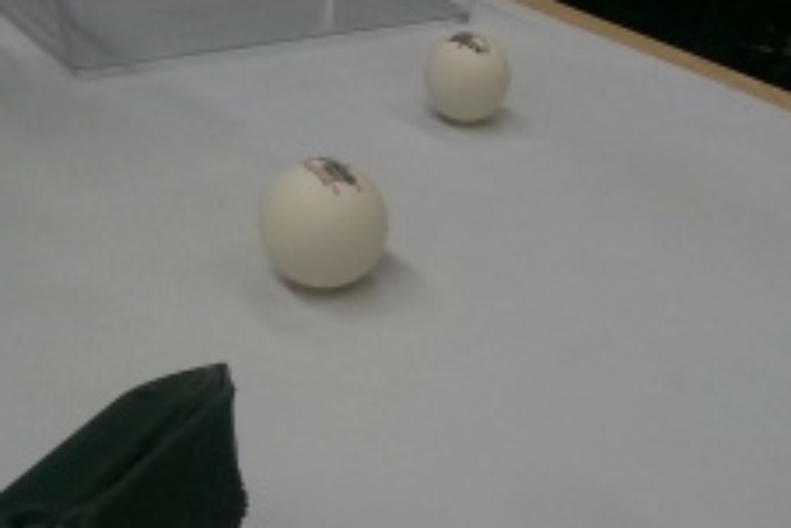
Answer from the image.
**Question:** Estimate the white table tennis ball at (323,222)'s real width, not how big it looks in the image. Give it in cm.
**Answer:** Measured across, the white table tennis ball at (323,222) comes to 3.8 centimetres.

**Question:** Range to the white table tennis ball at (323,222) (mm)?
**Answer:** From the lens, the white table tennis ball at (323,222) is about 222 millimetres away.

